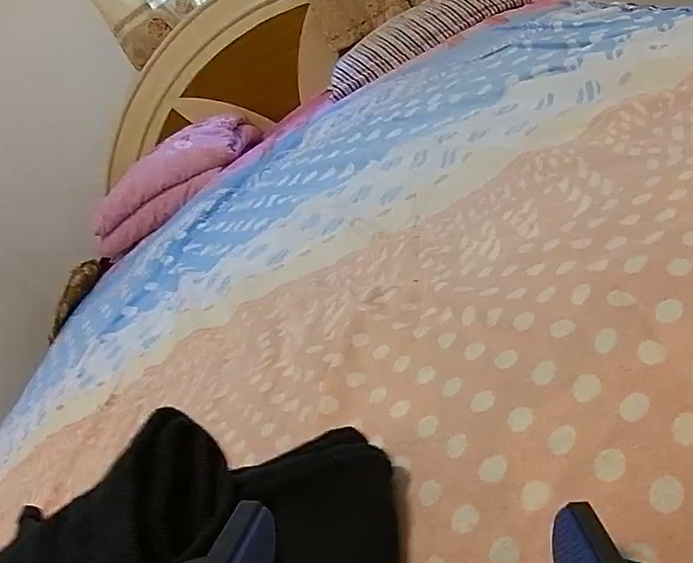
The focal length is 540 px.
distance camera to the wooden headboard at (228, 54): 1.802 m.
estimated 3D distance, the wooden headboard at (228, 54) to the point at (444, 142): 1.519 m.
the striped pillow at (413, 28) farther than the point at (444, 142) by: 0.918 m.
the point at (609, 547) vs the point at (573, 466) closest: The point at (609, 547).
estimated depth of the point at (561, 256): 0.229 m.
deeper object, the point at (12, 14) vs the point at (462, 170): The point at (12, 14).
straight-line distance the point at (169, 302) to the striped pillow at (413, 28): 1.158 m.
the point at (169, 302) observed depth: 0.723 m.
